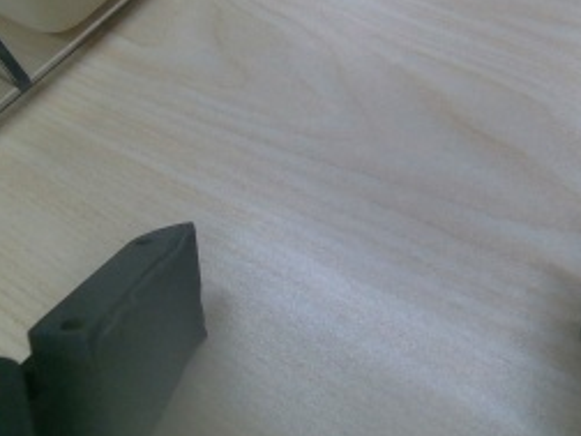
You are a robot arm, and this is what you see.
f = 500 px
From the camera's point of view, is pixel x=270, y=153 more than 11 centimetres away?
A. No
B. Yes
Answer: B
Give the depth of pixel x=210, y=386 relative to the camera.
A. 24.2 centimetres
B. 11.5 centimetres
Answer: B
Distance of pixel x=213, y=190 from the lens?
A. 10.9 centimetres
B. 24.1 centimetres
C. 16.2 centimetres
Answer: C
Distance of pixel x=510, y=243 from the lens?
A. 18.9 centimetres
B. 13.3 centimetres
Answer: B
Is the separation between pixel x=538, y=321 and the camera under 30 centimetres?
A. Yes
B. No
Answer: A
